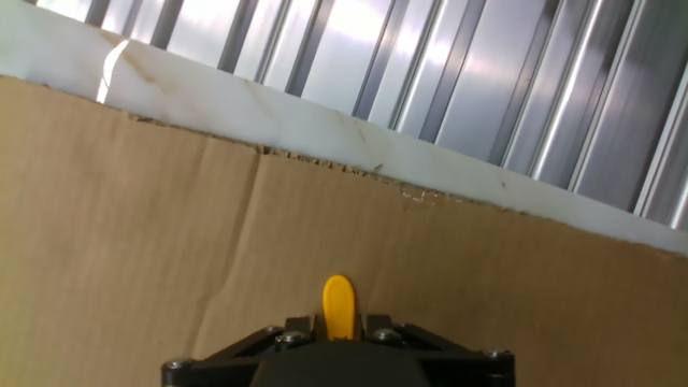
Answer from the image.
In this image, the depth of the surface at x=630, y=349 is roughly 26 centimeters.
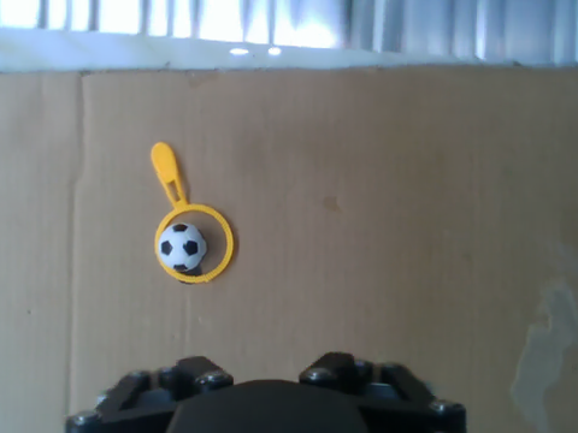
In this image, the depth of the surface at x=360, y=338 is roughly 42 centimeters.
